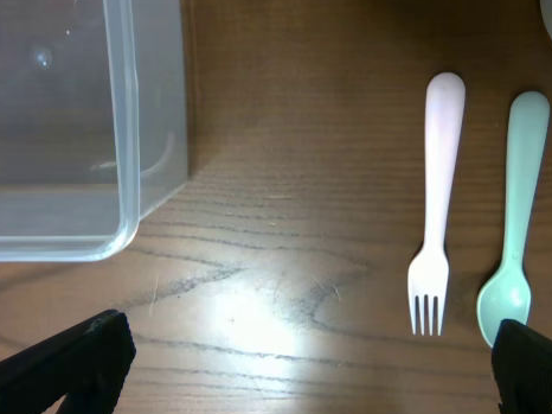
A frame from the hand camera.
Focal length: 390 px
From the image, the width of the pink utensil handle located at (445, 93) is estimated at 0.018 m.
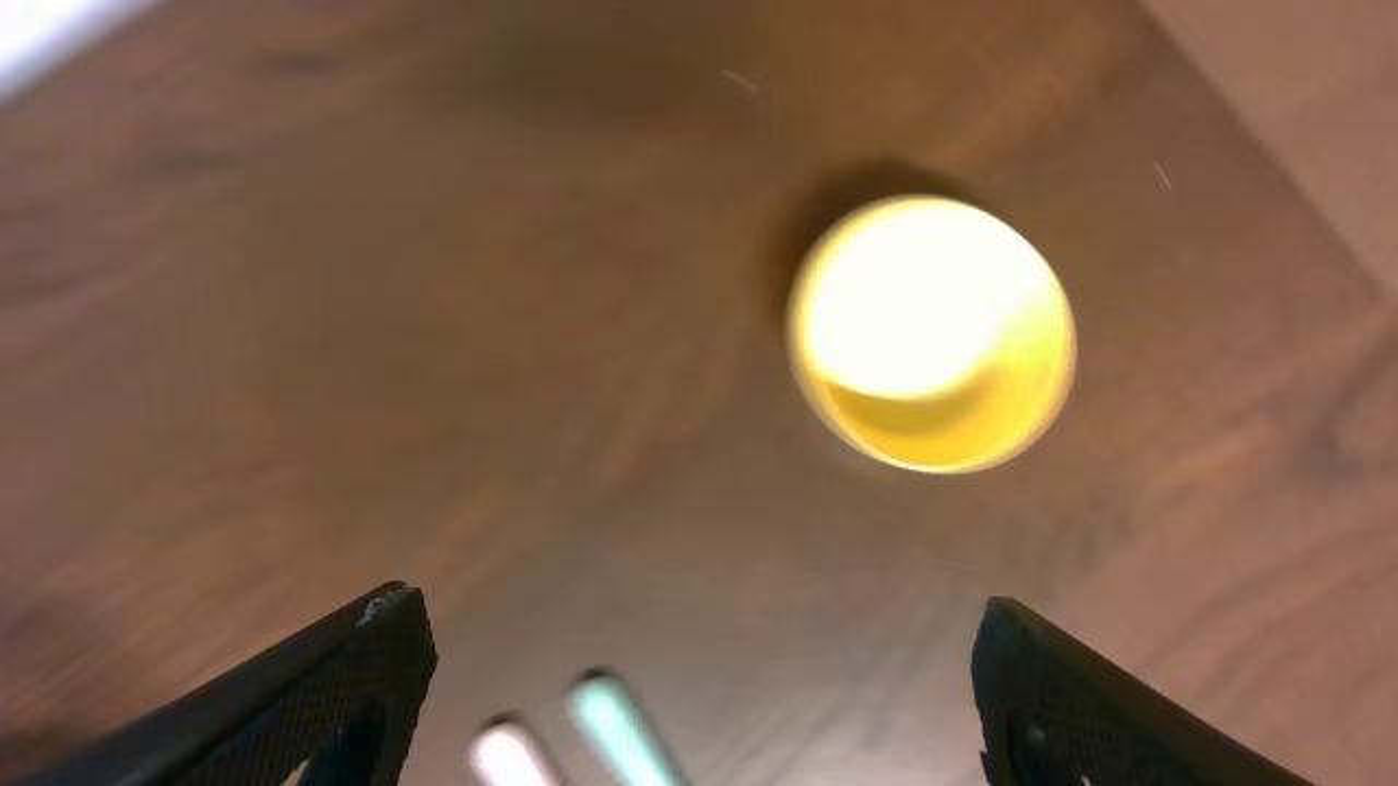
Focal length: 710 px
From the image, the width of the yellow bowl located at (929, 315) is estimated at 0.135 m.
